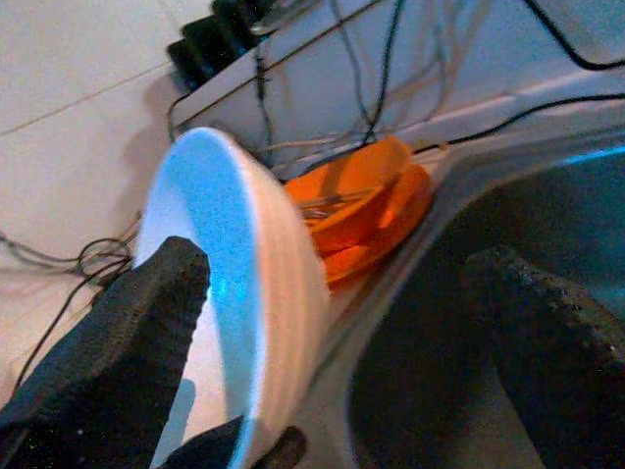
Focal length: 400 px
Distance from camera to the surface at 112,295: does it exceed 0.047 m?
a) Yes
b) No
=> a) Yes
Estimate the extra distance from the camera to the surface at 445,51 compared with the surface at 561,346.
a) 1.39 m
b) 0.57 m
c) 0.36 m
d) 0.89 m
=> c) 0.36 m
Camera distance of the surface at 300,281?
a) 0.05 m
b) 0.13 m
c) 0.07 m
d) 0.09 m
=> b) 0.13 m
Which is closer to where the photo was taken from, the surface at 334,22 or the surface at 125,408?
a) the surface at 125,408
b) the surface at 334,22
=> a) the surface at 125,408
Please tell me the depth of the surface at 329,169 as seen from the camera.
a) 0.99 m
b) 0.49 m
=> b) 0.49 m
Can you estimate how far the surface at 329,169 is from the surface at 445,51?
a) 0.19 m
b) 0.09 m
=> a) 0.19 m
